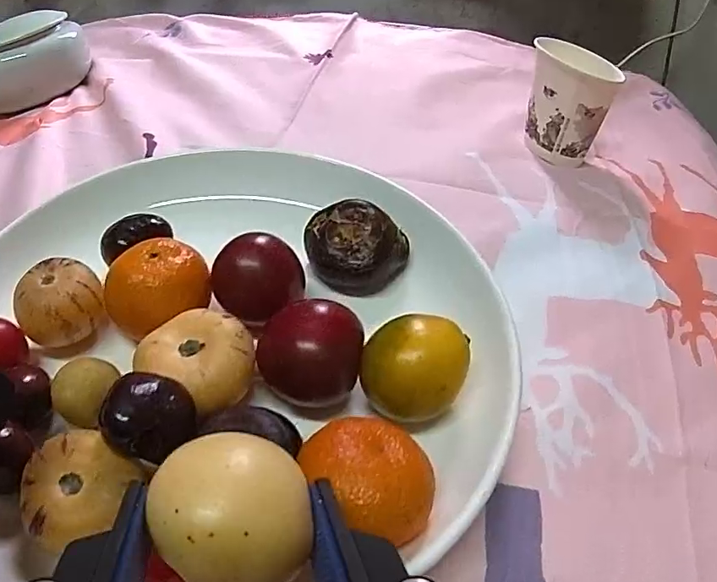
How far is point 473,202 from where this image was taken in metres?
0.321

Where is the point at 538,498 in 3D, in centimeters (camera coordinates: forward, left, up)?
(18.3, -7.4, -7.6)

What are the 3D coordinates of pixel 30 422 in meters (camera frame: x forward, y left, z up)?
(0.164, 0.123, -0.048)

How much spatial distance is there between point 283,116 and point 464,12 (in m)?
0.772

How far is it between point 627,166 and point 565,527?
1.017 ft

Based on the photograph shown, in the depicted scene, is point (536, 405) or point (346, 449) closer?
point (346, 449)

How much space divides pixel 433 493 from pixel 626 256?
21.9 cm

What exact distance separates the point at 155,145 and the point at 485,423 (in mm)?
288

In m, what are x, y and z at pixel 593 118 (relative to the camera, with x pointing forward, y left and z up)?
(0.341, -0.178, 0.128)

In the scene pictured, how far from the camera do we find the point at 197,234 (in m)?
0.265

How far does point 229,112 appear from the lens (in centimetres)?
39.7

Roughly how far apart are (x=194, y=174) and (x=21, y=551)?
213 mm

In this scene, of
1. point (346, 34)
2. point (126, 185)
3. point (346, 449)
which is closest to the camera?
point (346, 449)

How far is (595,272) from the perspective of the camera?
27.9 centimetres

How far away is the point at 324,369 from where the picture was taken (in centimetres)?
18.0

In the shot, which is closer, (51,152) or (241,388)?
(241,388)

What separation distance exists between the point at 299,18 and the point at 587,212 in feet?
1.433

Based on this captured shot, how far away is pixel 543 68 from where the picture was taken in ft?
1.106

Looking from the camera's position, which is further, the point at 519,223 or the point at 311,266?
the point at 519,223

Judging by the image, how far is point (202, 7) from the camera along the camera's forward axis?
1007 mm

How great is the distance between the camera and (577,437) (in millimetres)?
204

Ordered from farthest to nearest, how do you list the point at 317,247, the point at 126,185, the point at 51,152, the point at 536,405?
the point at 51,152, the point at 126,185, the point at 317,247, the point at 536,405

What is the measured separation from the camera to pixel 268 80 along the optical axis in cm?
44.2
